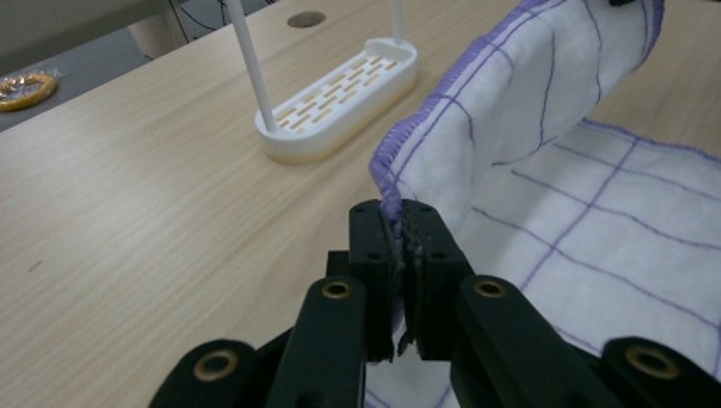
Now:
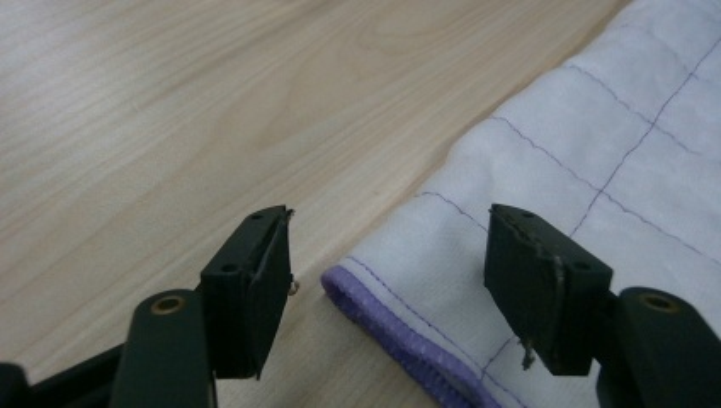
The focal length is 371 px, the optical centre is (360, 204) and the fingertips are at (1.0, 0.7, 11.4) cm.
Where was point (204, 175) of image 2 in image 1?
[258, 321]
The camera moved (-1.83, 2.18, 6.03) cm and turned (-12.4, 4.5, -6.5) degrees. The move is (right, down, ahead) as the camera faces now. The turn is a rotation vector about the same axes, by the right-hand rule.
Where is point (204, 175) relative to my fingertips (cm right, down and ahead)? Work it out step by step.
Same point in image 1: (258, 321)
Lens distortion: small
Without the rotation = (258, 321) rotated by (12.4, -4.5, 6.5) degrees = (223, 226)
Disparity in y = 226 − 175 = 51 px
Pixels from centre = 226 − 204 = 22 px
Depth = (focal length × move down − pixels from centre × move ahead) ÷ disparity = (371 × 2.18 − 22 × 6.03) ÷ 51 = (808.78 − 132.66) ÷ 51 = 676.12 ÷ 51 = 13.3 cm
Right of the camera = (x − centre x) × depth ÷ focal length = (204 − 360) × 13.3 ÷ 371 = -5.6 cm
Down from the camera = (y − centre y) × depth ÷ focal length = (175 − 204) × 13.3 ÷ 371 = -1.0 cm
From the fingertips = (right, down, depth) − fingertips = (-5.6, -1.0, 13.3) − (1.0, 0.7, 11.4) = (-6.6, -1.7, 1.9) cm
Between the fingers? no
